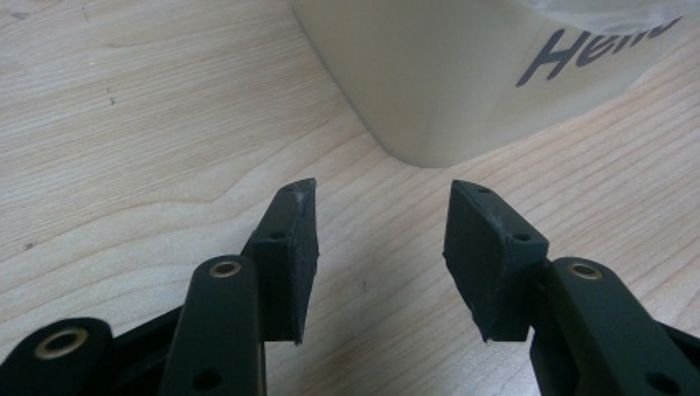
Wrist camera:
How much farther into the scene does the spot at pixel x=456, y=121 lie than the spot at pixel x=558, y=38?
A) 0.023 m
B) 0.045 m
C) 0.087 m
A)

How much farther into the scene does the spot at pixel x=47, y=256 lie than the spot at pixel x=256, y=268?
A) 0.018 m
B) 0.031 m
C) 0.055 m
D) 0.098 m
C)

From this vantage point, how far off is the spot at pixel x=507, y=160?
A) 0.039 m
B) 0.151 m
C) 0.076 m
D) 0.299 m
B)

How distant is the spot at pixel x=507, y=160 from the spot at pixel x=456, y=121?
A) 0.094 m
B) 0.045 m
C) 0.022 m
B)

Can you tell how far the spot at pixel x=679, y=207 is from the camera?
A) 0.142 m
B) 0.253 m
A)

Quick one: depth of the spot at pixel x=430, y=159?
A) 0.284 m
B) 0.070 m
C) 0.141 m
C)

